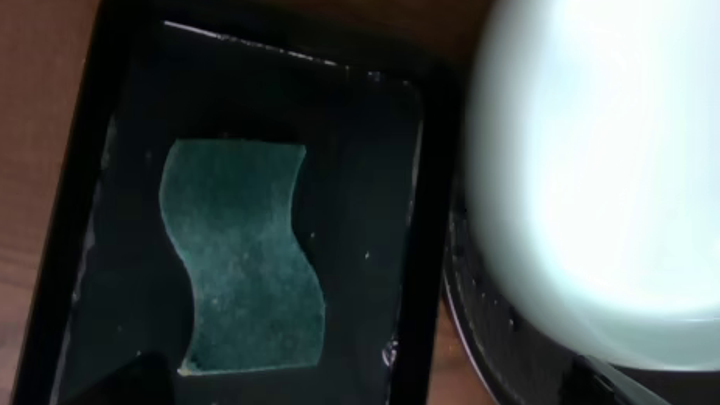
Camera distance of the small black rectangular tray at [72, 217], in m? Number only.
0.249

Identify the one closer to the camera: the green sponge at [241, 257] or pixel [125, 373].
pixel [125, 373]

What's the range from the camera to pixel [255, 178], in m? Number only.
0.275

Can you tell how far pixel [602, 193] is from the camera, in m? Number only.
0.169

Estimate how far from the lens pixel [319, 94] is. Give it in m. Number only.
0.294

Would you say pixel [19, 338] sits under 0.6 meters away from the camera? Write 1 for yes and 0 for no.
1

Depth estimate for pixel [187, 365], please. Give it in m. Number only.
0.261

Give me the depth of pixel [447, 2]. Give it in m. Number only.
0.328

